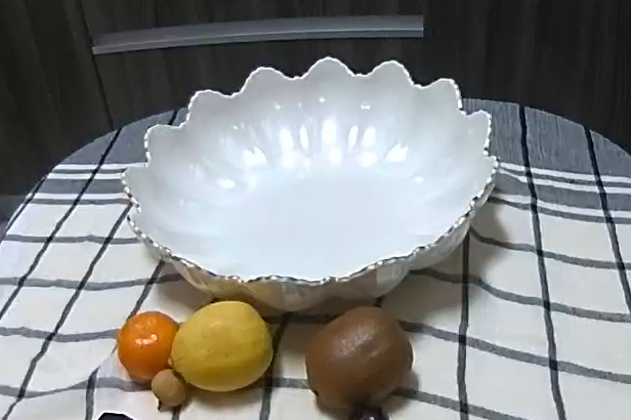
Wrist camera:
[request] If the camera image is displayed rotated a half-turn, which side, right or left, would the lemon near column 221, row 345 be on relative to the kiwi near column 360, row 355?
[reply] Right.
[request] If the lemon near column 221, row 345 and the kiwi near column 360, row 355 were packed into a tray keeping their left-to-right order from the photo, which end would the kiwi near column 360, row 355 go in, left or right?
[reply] Right.
